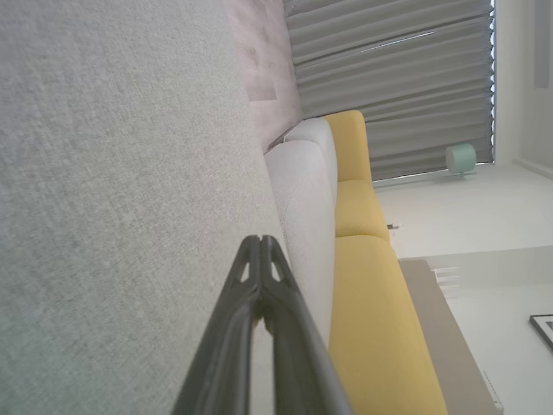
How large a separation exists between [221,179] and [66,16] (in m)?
0.144

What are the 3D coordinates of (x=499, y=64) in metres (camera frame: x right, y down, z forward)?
(2.271, -1.452, 3.040)

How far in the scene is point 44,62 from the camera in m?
0.113

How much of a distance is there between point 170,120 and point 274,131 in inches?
75.53

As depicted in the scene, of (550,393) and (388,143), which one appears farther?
(388,143)

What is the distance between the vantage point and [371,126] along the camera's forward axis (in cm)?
350.8

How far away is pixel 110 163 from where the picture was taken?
13.7cm

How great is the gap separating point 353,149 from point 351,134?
0.136 m

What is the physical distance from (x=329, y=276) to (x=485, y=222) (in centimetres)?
175.0

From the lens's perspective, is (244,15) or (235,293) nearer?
(235,293)

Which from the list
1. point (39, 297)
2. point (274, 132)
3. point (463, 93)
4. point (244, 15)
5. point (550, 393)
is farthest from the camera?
point (463, 93)

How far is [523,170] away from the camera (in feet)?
9.887

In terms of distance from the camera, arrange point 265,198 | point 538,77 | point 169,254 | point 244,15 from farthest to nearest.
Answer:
point 538,77 > point 244,15 > point 265,198 > point 169,254

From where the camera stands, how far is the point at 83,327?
0.114m

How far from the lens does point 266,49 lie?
2177 mm

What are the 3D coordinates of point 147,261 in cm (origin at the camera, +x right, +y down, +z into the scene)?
(-7.0, 2.9, 15.1)

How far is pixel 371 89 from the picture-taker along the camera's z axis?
132.89 inches

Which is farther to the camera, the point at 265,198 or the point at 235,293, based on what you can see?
the point at 265,198

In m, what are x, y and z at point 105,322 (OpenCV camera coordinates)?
(-0.078, 0.053, 0.123)

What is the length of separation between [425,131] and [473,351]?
2.607m

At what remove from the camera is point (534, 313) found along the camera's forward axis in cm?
163.7

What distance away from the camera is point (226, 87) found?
11.81 inches

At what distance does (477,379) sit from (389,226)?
1.463 m
